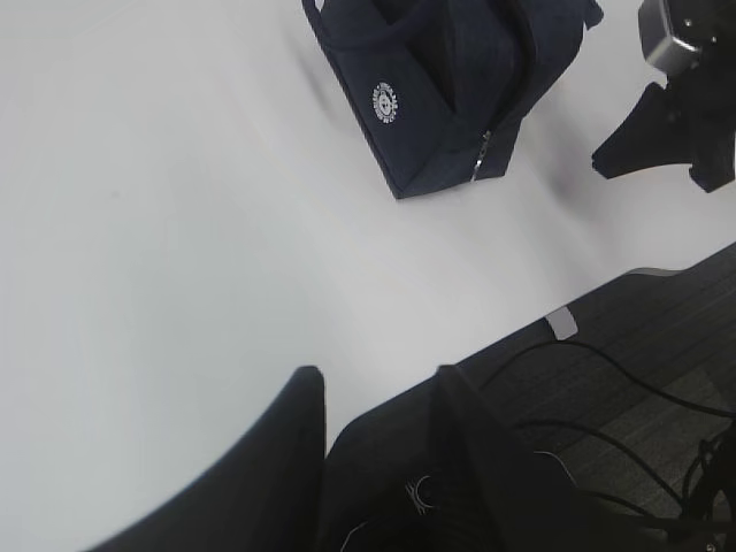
what's the real distance the point at (694,443) to the point at (700,174)

1113 mm

How far away does the point at (100,58) sit from the point where this was shot?

559 mm

Find the depth of the point at (580,418).

1233 mm

the camera and the point at (516,122) more than 700 mm apart? Yes or no?

No

